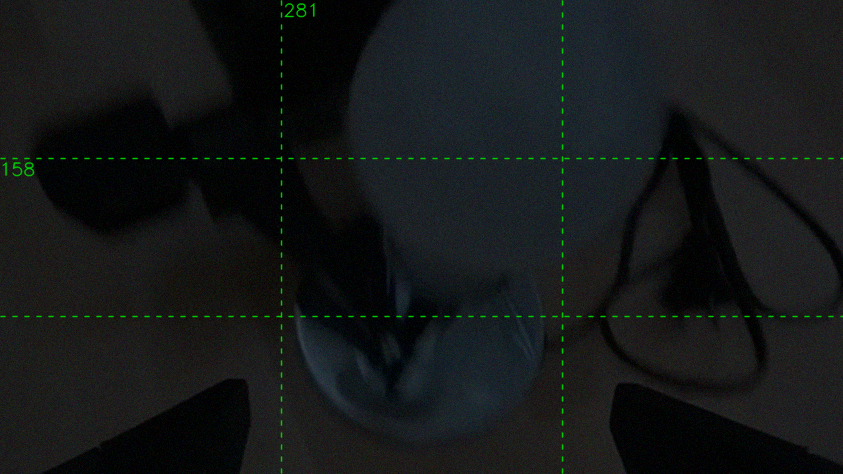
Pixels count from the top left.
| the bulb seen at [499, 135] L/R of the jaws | right |
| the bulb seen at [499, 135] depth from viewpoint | 4 inches |
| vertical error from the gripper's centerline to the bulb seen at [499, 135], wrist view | 2 inches up |
